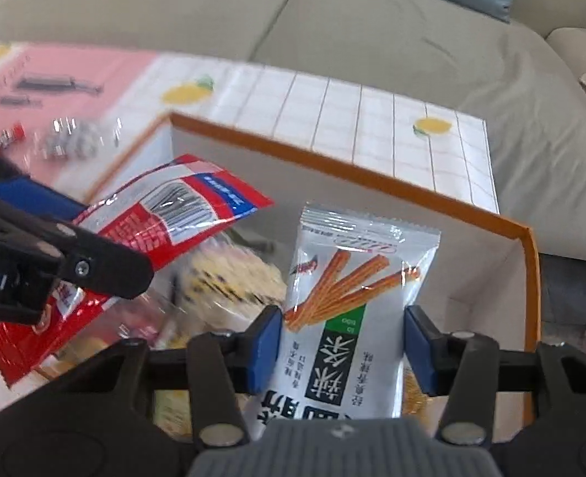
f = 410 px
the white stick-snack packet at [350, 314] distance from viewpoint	143 mm.
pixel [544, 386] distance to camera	66 mm.
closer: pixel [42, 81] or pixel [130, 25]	Pixel [42, 81].
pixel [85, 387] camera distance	75 mm.
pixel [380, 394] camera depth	130 mm.
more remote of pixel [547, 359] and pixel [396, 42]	Pixel [396, 42].
